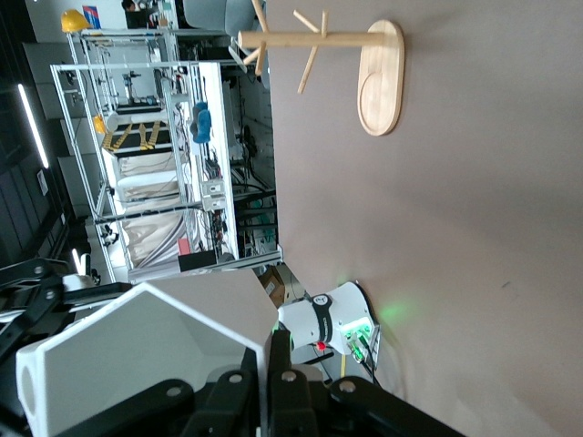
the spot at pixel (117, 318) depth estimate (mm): 142
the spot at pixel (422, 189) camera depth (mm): 685
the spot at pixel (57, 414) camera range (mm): 130
